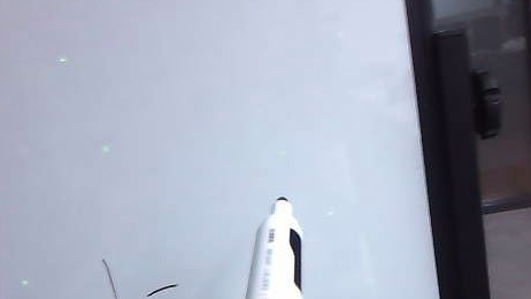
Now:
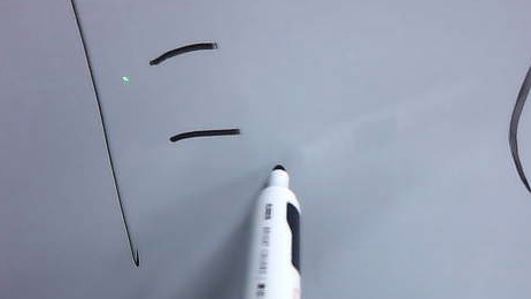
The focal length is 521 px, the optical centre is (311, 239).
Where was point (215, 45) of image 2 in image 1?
[177, 285]
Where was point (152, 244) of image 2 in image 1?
out of view
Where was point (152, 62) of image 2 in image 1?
[147, 295]
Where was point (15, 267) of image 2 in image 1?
out of view
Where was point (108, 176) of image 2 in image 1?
out of view
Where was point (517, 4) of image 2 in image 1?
hidden
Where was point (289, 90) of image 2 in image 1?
[209, 296]
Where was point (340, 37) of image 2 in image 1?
[226, 275]
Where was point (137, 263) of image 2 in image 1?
out of view
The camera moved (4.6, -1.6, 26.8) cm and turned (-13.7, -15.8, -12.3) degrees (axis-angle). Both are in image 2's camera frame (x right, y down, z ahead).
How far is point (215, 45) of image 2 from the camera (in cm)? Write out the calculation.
Match in image 1: (177, 285)
Lens distortion: small
Corrected for the turn = (177, 285) rotated by (13.7, 15.8, 12.3) degrees = (329, 147)
Parallax in x = 329 − 215 = 114 px
Pixels from centre = 329 − 311 = 18 px
Depth = (focal length × move right − pixels from centre × move ahead) ÷ parallax = (521 × 4.6 − 18 × 26.8) ÷ 114 = (2396.6 − 482.4) ÷ 114 = 1914.2 ÷ 114 = 16.8 cm
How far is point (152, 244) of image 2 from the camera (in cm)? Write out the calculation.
Match in image 1: out of view, so can't triangulate
Depth by eye ≈ 22.5 cm
